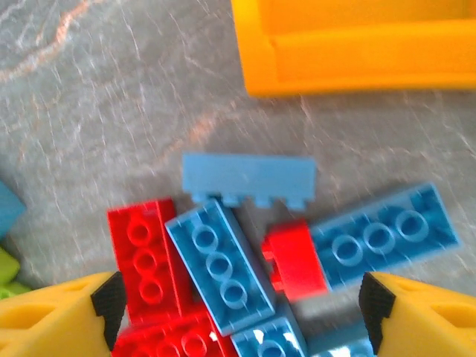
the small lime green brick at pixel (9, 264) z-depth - 0.190 m.
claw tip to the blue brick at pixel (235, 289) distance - 0.065 m.
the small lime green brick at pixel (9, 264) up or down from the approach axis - Down.
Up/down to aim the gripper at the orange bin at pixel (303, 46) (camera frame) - Up.
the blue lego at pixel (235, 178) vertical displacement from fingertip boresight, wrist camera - Up by 0.010 m.
